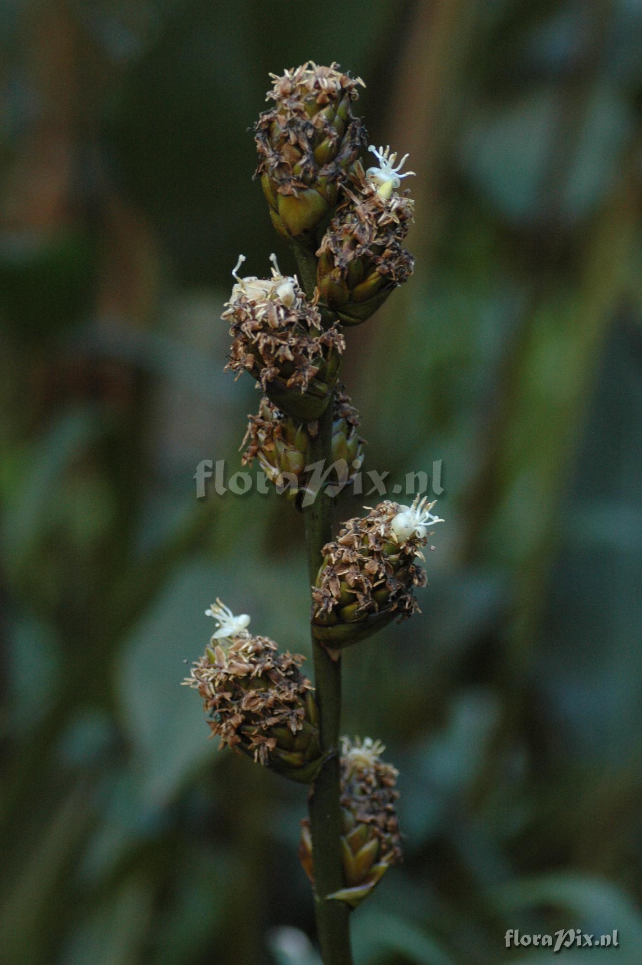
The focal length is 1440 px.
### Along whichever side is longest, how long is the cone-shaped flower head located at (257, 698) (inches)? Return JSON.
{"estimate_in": 1.5}

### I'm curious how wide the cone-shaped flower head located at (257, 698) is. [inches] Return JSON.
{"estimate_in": 0.9}

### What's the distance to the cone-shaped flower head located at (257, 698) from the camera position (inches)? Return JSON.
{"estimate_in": 10.8}

